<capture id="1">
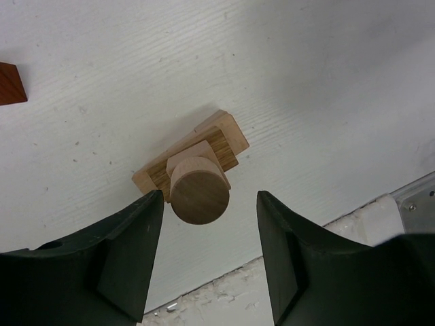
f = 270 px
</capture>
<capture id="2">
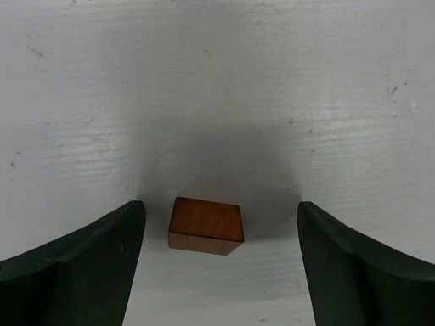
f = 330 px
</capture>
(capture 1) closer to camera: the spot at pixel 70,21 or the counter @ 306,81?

The spot at pixel 70,21.

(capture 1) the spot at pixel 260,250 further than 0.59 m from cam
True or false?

False.

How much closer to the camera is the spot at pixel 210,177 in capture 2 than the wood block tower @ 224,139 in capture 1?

0.039 m.

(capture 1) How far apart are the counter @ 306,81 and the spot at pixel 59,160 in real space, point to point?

0.231 m.

